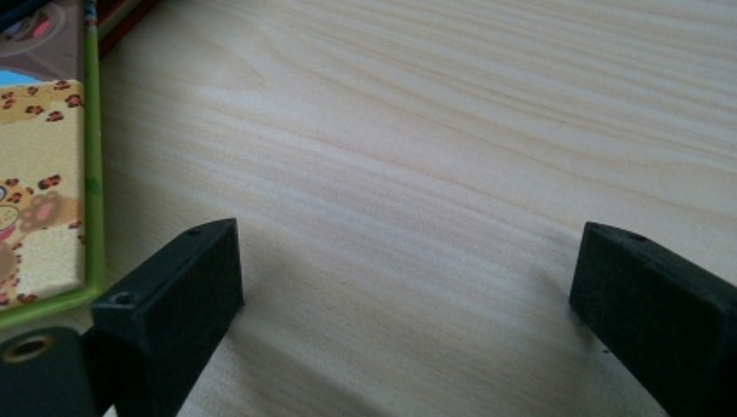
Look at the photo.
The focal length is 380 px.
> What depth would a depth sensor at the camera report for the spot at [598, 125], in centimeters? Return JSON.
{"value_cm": 12.7}
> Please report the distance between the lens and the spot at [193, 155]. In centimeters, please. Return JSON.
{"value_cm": 12.1}
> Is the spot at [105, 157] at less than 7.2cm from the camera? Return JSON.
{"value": false}
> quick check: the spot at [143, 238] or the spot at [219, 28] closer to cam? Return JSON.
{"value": "spot at [143, 238]"}
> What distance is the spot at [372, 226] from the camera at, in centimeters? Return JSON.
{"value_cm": 10.9}
